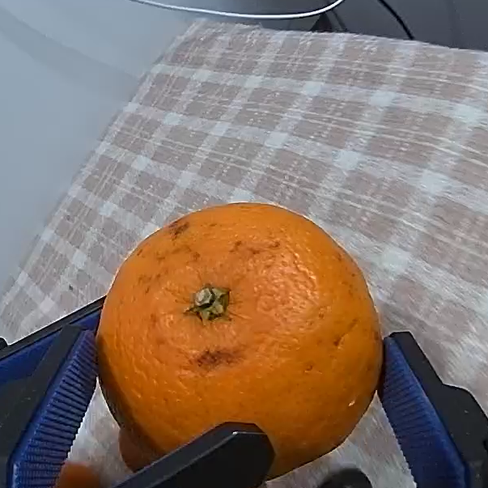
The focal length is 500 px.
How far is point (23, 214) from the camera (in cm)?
36.8
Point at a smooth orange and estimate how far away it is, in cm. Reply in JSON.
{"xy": [235, 312], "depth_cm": 10.2}
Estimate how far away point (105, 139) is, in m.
0.379
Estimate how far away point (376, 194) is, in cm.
22.1
